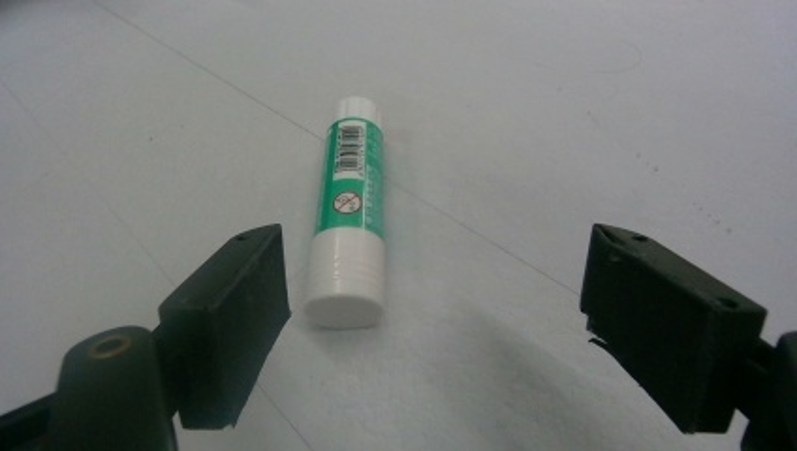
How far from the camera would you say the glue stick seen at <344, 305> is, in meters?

0.127 m or so.

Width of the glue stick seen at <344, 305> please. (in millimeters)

22 mm wide.

